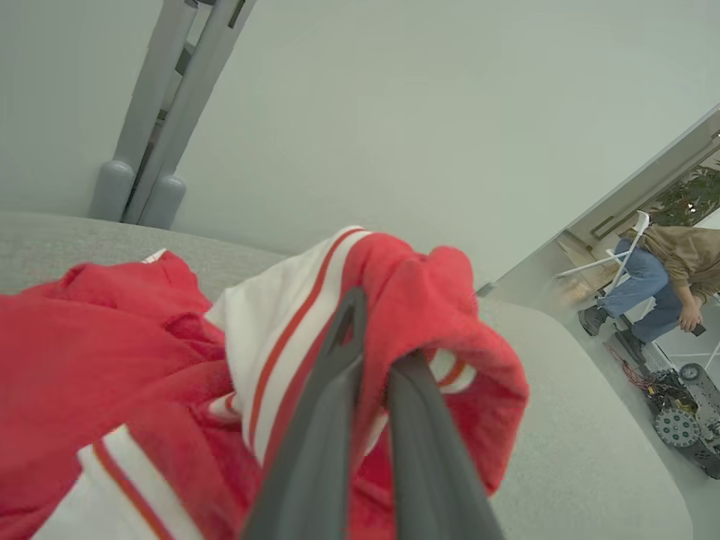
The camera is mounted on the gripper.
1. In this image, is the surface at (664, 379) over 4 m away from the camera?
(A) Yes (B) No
B
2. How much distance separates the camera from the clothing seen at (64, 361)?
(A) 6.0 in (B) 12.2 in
A
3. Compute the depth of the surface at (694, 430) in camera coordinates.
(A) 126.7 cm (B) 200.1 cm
B
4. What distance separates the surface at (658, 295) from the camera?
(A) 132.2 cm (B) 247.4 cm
B
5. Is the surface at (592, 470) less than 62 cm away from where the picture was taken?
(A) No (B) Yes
B
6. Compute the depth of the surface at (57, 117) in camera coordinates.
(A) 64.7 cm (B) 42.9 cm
B
